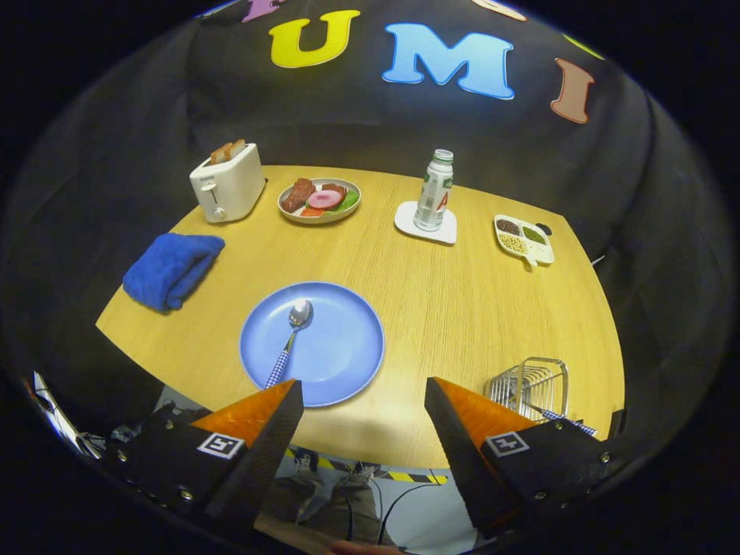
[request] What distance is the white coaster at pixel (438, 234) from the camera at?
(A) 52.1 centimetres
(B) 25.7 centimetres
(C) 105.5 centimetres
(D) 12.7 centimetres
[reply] A
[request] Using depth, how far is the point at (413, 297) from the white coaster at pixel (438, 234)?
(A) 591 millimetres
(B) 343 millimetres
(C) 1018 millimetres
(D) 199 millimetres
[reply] D
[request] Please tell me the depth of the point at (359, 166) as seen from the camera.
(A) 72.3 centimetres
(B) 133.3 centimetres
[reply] A
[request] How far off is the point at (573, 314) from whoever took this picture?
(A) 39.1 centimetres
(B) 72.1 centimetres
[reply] A
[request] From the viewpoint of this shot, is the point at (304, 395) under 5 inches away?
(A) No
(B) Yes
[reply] A
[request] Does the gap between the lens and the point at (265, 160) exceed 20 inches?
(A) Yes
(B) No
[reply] A
